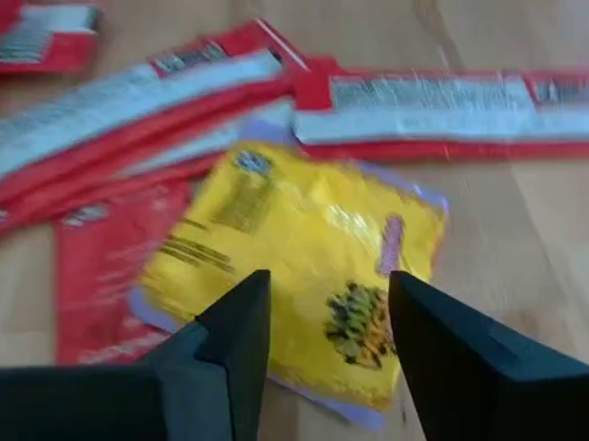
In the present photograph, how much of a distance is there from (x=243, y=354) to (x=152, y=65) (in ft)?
0.463

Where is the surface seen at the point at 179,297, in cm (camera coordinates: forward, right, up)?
(12.1, -3.5, -2.3)

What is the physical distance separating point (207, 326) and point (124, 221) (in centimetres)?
7.8

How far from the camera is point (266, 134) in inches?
6.04

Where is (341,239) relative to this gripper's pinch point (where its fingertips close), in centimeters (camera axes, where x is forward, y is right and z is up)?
(2.3, 0.3, 1.3)

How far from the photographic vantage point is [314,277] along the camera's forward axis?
0.410 ft

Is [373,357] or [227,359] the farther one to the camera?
[373,357]

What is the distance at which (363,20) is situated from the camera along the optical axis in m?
0.192

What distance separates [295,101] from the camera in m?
0.162

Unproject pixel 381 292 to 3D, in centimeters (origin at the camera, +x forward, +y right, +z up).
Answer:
(12.3, 2.7, -2.2)

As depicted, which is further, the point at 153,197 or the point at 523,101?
the point at 523,101

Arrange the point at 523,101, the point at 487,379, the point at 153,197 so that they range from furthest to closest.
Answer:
the point at 523,101, the point at 153,197, the point at 487,379

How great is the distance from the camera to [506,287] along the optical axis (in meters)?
0.125

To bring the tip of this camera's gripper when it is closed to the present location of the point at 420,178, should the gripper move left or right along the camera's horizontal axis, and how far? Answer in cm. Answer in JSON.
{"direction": "right", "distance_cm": 3.4}

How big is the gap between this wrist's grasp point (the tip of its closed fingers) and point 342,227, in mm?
30

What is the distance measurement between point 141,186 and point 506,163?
135 millimetres

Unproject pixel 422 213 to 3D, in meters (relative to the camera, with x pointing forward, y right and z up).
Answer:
(0.137, 0.045, 0.002)

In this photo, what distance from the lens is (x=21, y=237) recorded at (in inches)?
5.26

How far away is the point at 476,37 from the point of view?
18.6 cm

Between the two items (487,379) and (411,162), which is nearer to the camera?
(487,379)

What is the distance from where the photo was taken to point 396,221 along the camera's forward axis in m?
0.135

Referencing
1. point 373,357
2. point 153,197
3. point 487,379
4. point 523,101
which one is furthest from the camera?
point 523,101

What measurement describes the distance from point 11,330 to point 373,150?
0.133 metres

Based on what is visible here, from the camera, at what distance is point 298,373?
11.1 centimetres

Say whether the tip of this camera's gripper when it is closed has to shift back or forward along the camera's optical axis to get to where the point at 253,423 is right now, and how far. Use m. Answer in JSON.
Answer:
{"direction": "back", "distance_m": 0.025}

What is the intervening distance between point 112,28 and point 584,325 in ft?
0.735

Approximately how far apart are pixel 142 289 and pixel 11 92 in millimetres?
111
